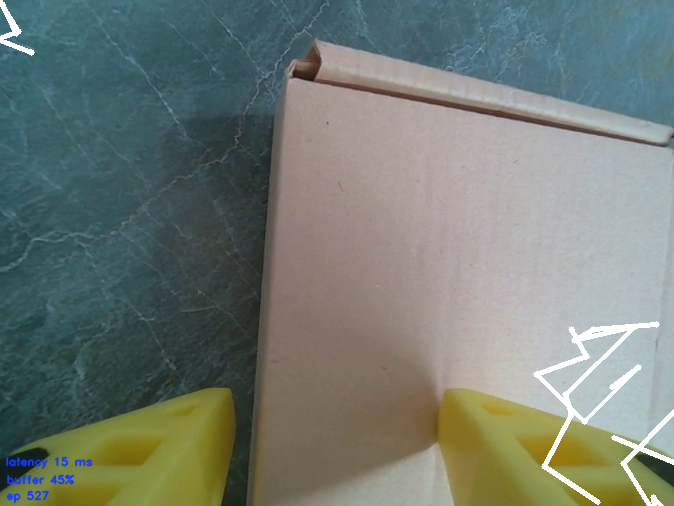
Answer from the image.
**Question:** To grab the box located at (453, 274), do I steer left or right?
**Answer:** right

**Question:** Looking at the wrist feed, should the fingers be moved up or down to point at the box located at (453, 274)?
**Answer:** up

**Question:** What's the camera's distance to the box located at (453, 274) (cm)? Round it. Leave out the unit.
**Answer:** 9

